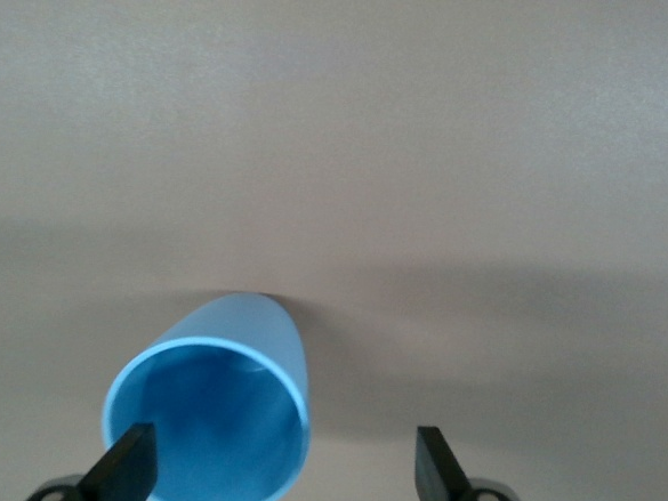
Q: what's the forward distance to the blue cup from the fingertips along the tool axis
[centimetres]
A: 8.7 cm.
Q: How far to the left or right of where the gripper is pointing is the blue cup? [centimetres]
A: I'd say 4.4 cm to the left.
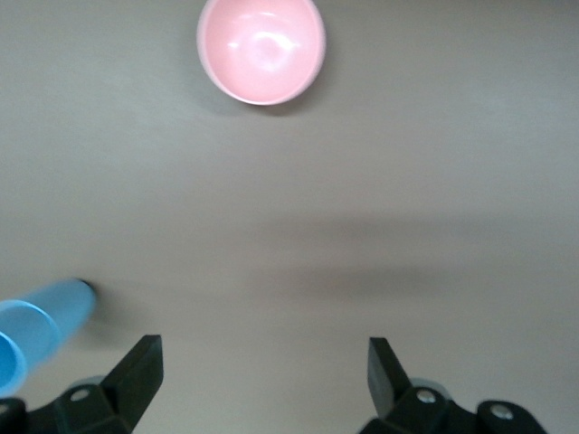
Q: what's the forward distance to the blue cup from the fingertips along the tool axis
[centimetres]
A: 20.8 cm.
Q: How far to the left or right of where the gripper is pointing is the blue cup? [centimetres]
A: I'd say 26.2 cm to the left.
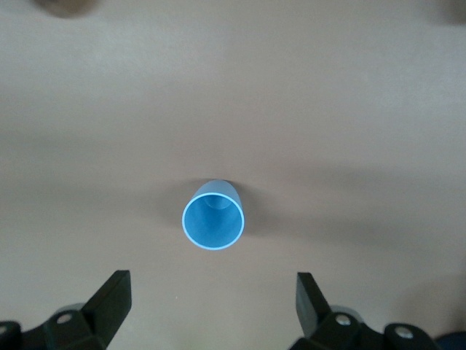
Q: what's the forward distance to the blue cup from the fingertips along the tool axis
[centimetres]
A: 26.0 cm.
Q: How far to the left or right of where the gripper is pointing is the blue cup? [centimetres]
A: I'd say 2.0 cm to the left.
